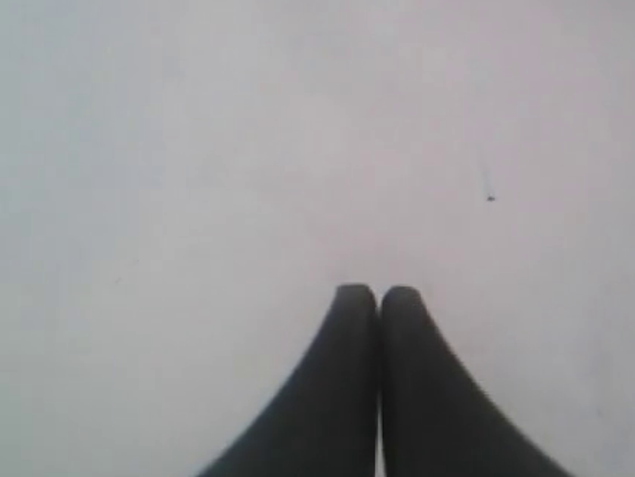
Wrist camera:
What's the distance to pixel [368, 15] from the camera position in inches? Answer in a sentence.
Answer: I'd say 10.0 inches.
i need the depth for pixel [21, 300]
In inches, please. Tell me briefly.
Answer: 9.8 inches, roughly.
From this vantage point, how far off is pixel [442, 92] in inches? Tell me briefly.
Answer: Around 9.8 inches.
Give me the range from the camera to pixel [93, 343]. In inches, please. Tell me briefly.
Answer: Roughly 9.7 inches from the viewpoint.
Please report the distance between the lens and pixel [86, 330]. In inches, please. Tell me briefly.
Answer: 9.7 inches from the camera.
